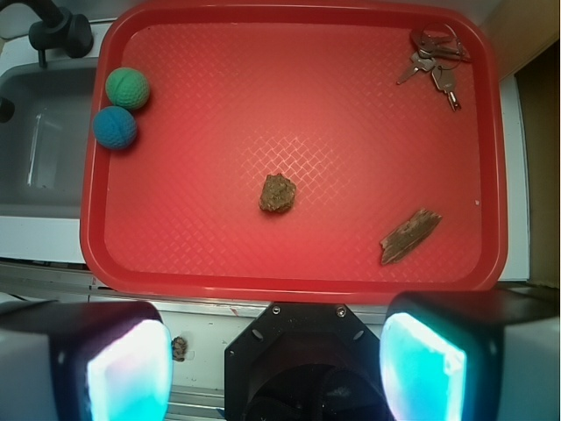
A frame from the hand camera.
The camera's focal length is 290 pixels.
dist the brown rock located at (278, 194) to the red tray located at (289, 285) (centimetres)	8.8
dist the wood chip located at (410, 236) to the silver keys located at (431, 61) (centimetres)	18.9
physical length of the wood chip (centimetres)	6.9
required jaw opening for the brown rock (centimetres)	3.2
